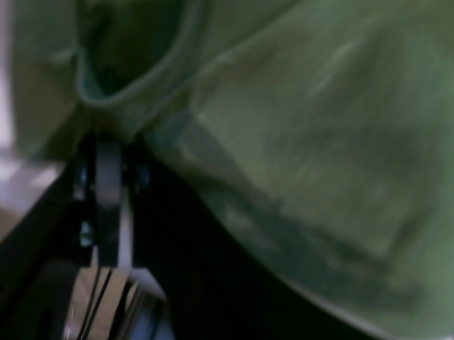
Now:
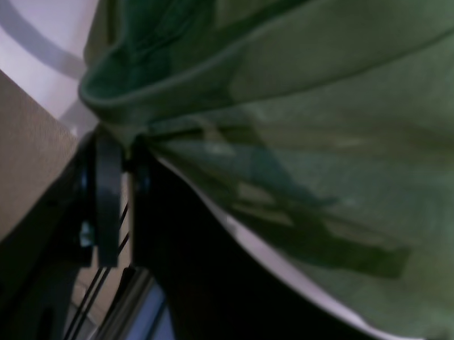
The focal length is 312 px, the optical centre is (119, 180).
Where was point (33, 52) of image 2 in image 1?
out of view
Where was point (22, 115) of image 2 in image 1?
hidden
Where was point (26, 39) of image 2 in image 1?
out of view
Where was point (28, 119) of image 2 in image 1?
hidden
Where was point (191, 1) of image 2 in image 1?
moved
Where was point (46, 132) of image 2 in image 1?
hidden
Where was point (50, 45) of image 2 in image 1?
out of view
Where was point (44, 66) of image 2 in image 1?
out of view
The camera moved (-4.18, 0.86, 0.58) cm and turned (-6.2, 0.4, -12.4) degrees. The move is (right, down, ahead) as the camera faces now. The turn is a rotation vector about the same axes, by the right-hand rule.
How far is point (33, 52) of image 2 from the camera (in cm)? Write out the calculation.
Match in image 1: out of view, so can't triangulate
Estimated depth ≈ 16.3 cm
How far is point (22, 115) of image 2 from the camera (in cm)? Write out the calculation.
Match in image 1: hidden, so can't triangulate
Estimated depth ≈ 130.0 cm
